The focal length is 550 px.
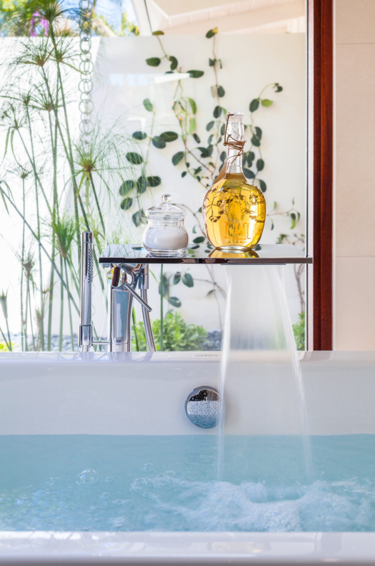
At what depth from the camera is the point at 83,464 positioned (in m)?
1.40

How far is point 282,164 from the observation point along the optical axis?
232 cm

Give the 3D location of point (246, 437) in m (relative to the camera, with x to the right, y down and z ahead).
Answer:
(0.16, 0.42, 1.48)

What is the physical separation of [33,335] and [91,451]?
0.98 meters

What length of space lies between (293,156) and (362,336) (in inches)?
32.0

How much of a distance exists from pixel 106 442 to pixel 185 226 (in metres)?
1.15

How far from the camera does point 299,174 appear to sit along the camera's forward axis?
7.60ft

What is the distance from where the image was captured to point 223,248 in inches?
60.8

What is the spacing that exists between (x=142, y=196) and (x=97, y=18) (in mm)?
738

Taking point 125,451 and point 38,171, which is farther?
point 38,171

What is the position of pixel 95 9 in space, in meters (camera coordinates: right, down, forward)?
(-0.37, -1.11, 2.22)

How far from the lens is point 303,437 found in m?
1.51

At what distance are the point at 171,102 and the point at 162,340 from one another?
998mm

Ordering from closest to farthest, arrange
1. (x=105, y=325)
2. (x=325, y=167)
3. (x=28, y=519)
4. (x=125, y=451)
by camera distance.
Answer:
(x=28, y=519) < (x=125, y=451) < (x=325, y=167) < (x=105, y=325)

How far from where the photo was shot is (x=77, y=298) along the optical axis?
90.4 inches

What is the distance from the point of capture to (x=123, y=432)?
1.53m

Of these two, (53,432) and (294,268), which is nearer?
(53,432)

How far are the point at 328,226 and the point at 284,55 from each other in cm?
78

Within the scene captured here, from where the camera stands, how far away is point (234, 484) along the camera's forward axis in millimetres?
1291

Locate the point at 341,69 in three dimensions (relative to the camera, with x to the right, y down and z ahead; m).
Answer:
(0.54, -0.75, 1.93)

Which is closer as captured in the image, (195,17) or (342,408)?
(342,408)

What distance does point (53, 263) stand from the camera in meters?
2.26

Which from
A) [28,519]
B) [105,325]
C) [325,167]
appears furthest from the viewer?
[105,325]
